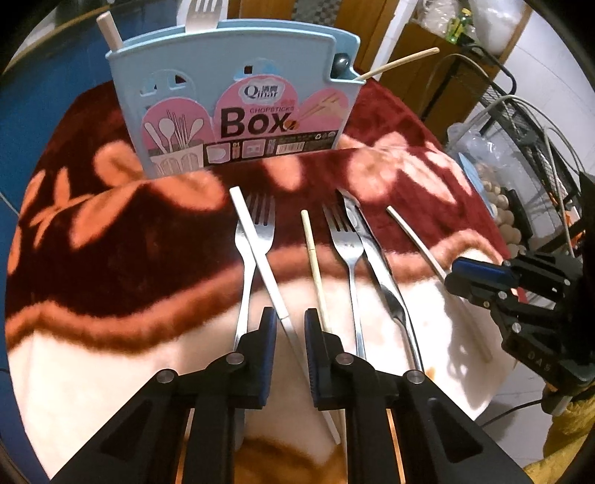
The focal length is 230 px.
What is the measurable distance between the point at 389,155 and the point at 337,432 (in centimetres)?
25.1

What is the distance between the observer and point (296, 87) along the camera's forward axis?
12.9 centimetres

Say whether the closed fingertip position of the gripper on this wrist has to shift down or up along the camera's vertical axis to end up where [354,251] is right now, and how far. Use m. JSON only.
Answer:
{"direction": "up", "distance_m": 0.037}

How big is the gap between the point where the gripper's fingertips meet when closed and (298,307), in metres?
0.007

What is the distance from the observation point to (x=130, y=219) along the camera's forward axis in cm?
13.5

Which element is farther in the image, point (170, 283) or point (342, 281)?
point (342, 281)

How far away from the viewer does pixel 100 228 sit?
12.7cm

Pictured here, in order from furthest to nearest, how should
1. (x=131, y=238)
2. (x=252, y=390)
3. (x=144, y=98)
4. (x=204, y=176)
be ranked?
(x=204, y=176) > (x=131, y=238) > (x=144, y=98) > (x=252, y=390)

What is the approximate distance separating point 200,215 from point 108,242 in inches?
2.92

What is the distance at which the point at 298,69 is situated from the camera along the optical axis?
116mm

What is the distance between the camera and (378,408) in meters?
0.052

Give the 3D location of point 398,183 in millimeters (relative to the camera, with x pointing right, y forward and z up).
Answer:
(103, 199, 70)

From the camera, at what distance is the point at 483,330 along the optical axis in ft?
0.493

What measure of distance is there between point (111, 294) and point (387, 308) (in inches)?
7.27

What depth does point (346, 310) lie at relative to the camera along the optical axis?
5.47 inches

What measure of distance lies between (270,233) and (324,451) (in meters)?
0.144

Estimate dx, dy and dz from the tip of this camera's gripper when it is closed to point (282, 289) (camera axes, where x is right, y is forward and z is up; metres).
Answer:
(-0.006, 0.007, 0.014)

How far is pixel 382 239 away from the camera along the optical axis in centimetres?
16.6

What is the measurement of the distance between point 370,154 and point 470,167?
0.362m

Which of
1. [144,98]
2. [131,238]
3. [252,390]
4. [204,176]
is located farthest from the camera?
[204,176]

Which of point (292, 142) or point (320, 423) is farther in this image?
point (292, 142)

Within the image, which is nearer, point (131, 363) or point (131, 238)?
point (131, 363)

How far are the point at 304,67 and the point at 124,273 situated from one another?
0.593 feet

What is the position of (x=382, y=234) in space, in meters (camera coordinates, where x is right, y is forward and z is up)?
(0.070, 0.168, 0.016)

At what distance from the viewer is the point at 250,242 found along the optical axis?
0.141 metres

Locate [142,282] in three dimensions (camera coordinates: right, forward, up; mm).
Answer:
(-94, 122, -17)

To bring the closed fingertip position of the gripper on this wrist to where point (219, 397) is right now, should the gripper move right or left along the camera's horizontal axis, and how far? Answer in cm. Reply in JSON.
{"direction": "left", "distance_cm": 2.2}
